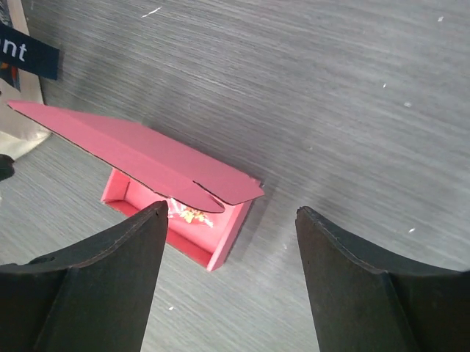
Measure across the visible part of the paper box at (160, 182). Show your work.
Actual size ≈ 17.4 cm
Edge pixels: (22, 101), (239, 229)
Apparent size = √((239 - 22)² + (229 - 101)²) = 252 px
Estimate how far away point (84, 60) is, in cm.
32.0
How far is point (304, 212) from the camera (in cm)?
13.4
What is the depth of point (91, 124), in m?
0.184
